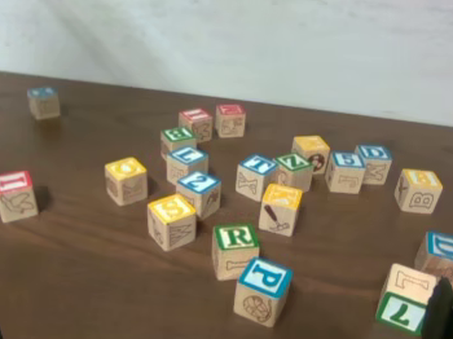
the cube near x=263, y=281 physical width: 3.2 cm
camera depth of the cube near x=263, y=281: 27.8 cm
